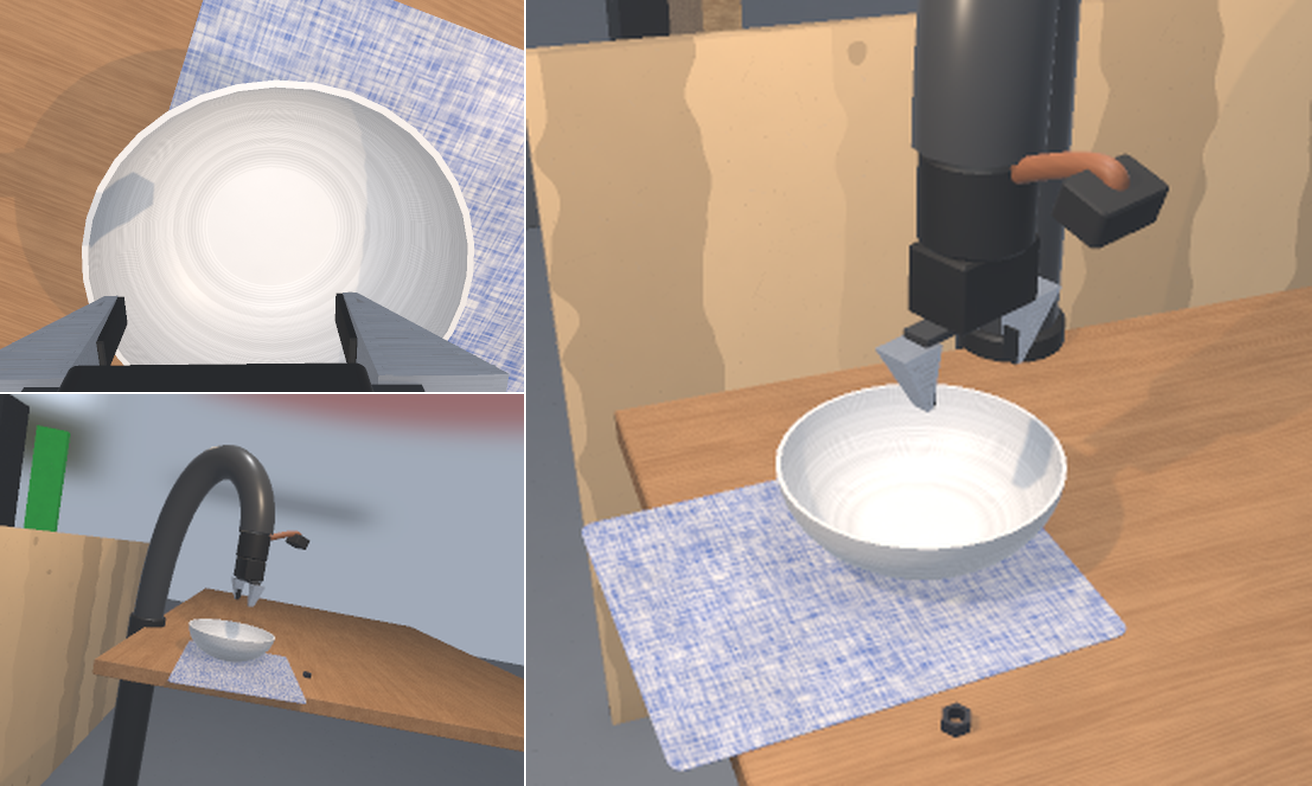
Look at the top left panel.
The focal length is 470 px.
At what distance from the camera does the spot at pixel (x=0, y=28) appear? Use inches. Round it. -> 9
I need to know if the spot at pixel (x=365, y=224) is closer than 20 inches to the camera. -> Yes
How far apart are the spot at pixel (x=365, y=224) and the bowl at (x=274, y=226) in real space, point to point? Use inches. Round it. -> 2
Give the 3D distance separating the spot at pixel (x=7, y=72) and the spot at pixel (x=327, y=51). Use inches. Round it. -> 7
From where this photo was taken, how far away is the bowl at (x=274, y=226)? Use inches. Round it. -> 11
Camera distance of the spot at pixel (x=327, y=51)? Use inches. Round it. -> 10
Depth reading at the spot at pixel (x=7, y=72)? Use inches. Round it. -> 10
